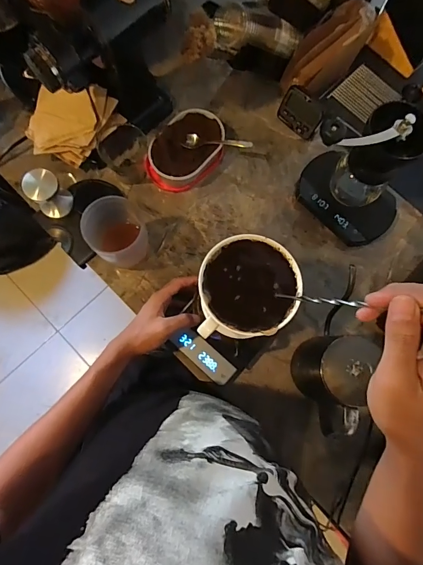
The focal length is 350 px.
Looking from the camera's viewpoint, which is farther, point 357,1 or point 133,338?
point 357,1

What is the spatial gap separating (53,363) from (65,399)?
116.3cm

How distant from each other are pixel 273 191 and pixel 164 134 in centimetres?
22.0

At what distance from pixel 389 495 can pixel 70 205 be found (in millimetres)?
585

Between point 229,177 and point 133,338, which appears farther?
point 229,177

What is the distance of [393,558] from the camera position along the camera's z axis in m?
0.290

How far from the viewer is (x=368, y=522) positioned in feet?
1.035

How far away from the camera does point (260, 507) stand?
0.266 metres

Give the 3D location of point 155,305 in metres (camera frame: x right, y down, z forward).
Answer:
(-0.082, 0.034, 0.508)

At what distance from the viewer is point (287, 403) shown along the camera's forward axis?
55.5 centimetres

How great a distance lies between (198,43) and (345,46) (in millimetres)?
266

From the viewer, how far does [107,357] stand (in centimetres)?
47.1

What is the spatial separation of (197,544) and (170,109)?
2.237 feet

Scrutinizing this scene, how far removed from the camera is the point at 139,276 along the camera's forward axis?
60.0cm

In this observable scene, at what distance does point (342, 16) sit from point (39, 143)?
21.85 inches

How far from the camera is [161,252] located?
0.609m

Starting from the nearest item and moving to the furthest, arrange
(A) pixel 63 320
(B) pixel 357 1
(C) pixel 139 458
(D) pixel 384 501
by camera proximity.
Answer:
(C) pixel 139 458, (D) pixel 384 501, (B) pixel 357 1, (A) pixel 63 320

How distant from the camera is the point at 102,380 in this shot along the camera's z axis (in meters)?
0.455

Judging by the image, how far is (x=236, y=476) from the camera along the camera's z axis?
279mm

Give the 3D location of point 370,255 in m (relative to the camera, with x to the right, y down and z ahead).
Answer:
(0.286, -0.048, 0.624)

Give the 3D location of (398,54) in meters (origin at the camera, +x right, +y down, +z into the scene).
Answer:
(0.366, -0.445, 0.679)

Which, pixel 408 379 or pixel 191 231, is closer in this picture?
pixel 408 379

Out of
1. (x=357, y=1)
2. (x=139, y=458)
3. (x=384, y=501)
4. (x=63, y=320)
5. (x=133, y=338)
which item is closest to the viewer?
(x=139, y=458)
